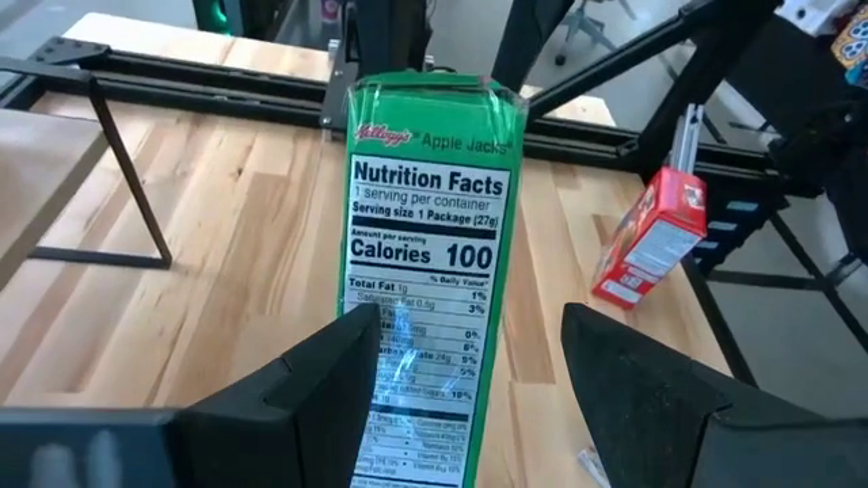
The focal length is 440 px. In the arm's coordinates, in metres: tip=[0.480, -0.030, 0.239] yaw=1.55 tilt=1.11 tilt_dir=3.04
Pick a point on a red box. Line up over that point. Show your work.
Red box: at (661, 228)
Spot straight below the gripper: (477, 324)
Error right in the image ≈ 0.199 m
Error up in the image ≈ 0.201 m
Image right, in the arm's axes = (cos(yaw), sin(yaw)) = (cos(1.55), sin(1.55)) = (0.021, 1.000)
Image up, in the arm's axes = (-sin(yaw), cos(yaw)) = (-1.000, 0.021)
Move = error right × image right + error up × image up = 0.199 × (0.021, 1.000) + 0.201 × (-1.000, 0.021) = (-0.197, 0.203) m
New position = tip + move = (0.480, -0.030) + (-0.197, 0.203) = (0.283, 0.173) m
Length of the move = √((-0.197)² + 0.203²) = 0.283 m
Lined up to begin with (within 0.02 m)? 0.283 ≥ 0.02, so no
